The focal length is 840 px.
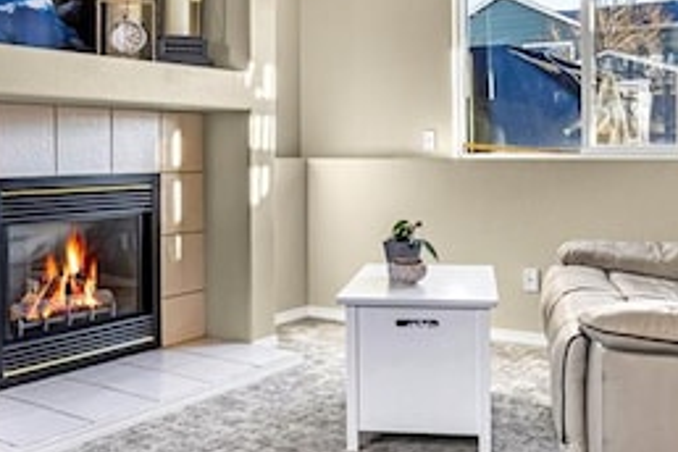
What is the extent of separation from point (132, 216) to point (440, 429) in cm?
205

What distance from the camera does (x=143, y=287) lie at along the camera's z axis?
435 centimetres

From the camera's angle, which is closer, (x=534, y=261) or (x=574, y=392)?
(x=574, y=392)

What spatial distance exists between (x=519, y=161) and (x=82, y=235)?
227 cm

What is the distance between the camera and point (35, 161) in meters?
3.76

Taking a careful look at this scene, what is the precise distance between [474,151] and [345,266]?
3.41ft

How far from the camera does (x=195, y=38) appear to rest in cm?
409

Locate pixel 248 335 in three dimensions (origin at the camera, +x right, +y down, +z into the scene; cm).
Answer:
(-47, 55, 442)

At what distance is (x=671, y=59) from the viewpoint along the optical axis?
420 centimetres

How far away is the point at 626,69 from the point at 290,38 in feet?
6.88

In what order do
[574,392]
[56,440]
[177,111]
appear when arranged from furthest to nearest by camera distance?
[177,111] > [56,440] > [574,392]

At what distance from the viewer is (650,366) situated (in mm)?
2273

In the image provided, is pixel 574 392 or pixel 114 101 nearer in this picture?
pixel 574 392

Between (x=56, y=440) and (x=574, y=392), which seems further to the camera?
(x=56, y=440)

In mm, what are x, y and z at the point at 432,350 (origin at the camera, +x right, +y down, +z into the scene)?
(319, 417, 2910)

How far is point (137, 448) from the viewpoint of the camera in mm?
3000

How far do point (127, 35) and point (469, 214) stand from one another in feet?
6.75

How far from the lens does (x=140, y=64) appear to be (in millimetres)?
3672

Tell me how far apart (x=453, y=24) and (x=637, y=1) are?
103 centimetres

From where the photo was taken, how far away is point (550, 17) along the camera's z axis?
453 centimetres

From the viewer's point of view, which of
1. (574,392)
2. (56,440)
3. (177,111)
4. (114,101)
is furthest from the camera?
(177,111)

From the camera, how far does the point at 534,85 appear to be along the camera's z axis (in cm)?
464

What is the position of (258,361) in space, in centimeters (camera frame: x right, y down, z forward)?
(-38, 63, 407)
